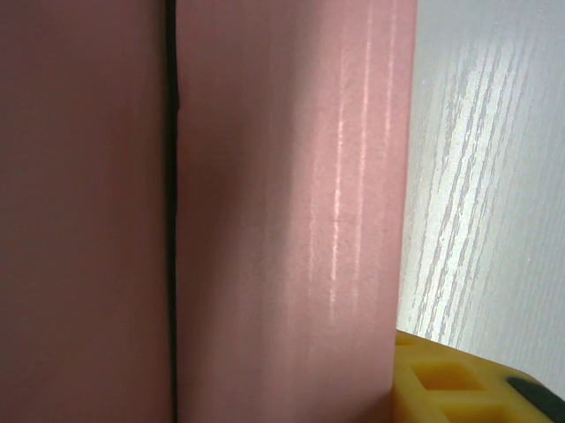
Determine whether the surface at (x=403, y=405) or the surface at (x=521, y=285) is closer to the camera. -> The surface at (x=403, y=405) is the nearer one.
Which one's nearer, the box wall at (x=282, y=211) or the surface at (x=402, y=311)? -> The box wall at (x=282, y=211) is in front.
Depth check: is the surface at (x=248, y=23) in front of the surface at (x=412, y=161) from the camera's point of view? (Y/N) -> Y
